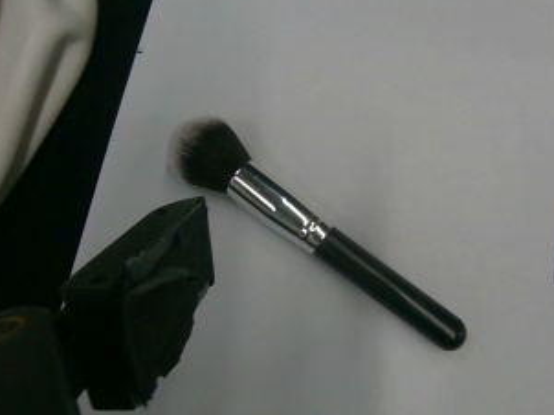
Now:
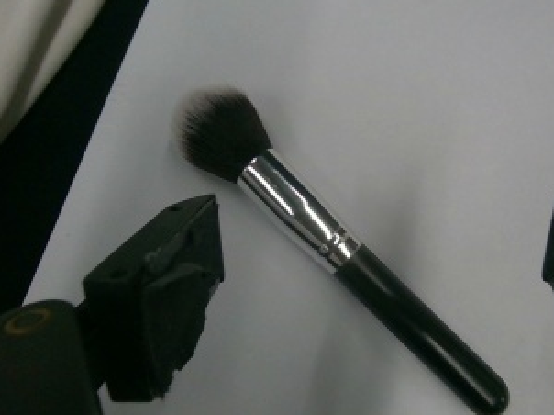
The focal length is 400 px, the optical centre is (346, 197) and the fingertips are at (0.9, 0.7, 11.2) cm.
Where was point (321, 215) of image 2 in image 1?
[297, 207]
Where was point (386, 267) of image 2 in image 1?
[355, 243]
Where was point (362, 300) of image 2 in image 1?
[340, 271]
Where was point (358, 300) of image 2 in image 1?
[336, 271]
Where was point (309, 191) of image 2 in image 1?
[285, 190]
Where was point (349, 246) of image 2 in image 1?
[322, 229]
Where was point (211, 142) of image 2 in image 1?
[203, 160]
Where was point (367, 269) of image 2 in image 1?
[341, 245]
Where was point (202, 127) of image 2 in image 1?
[195, 149]
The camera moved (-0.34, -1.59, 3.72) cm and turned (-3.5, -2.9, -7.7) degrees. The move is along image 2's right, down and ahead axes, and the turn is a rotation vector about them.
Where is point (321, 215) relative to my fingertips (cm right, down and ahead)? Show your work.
Match in image 1: (297, 207)
Lens distortion: small
Without the rotation = (297, 207) rotated by (3.5, 2.9, 7.7) degrees = (318, 177)
Disparity in y = 177 - 215 = -38 px
Pixels from centre = 177 - 197 = -20 px
Depth = (focal length · move down - pixels from centre · move ahead) / disparity = (400 · (-1.59) - (-20) · 3.72) / (-38) = (-636 - (-74.4)) / (-38) = -561.6 / (-38) = 14.8 cm
Right of the camera = (x - centre x) · depth / focal length = (321 - 346) · 14.8 / 400 = -0.9 cm
Down from the camera = (y - centre y) · depth / focal length = (215 - 197) · 14.8 / 400 = 0.7 cm
Offset = (right, down, depth) - fingertips = (-0.9, 0.7, 14.8) - (0.9, 0.7, 11.2) = (-1.8, 0.0, 3.6) cm
Would the fingertips close on that exact spot? no
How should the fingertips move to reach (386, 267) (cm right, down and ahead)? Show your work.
Match in image 1: (355, 243)
Lens distortion: small
Without the rotation = (355, 243) rotated by (3.5, 2.9, 7.7) degrees = (371, 221)
Disparity in y = 221 - 267 = -46 px
Pixels from centre = 221 - 197 = 24 px
Depth = (focal length · move down - pixels from centre · move ahead) / disparity = (400 · (-1.59) - 24 · 3.72) / (-46) = (-636 - 89.28) / (-46) = -725.28 / (-46) = 15.8 cm
Right of the camera = (x - centre x) · depth / focal length = (386 - 346) · 15.8 / 400 = 1.6 cm
Down from the camera = (y - centre y) · depth / focal length = (267 - 197) · 15.8 / 400 = 2.8 cm
Offset = (right, down, depth) - fingertips = (1.6, 2.8, 15.8) - (0.9, 0.7, 11.2) = (0.7, 2.1, 4.6) cm
Would the fingertips close on that exact spot? no
